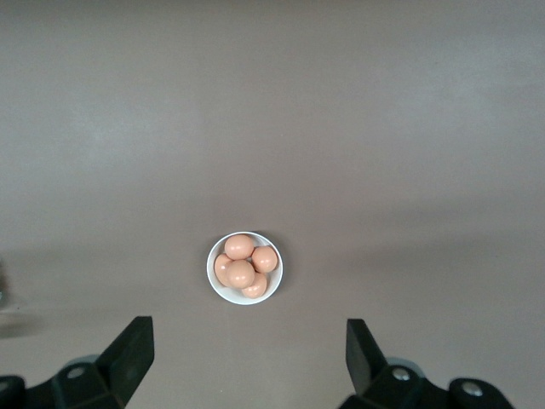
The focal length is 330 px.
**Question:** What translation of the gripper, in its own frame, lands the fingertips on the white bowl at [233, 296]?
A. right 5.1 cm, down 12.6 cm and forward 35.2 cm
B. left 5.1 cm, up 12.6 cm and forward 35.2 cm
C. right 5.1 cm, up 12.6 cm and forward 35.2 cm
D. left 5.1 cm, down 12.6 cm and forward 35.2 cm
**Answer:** D

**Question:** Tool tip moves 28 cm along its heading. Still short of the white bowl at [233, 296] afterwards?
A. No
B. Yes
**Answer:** B

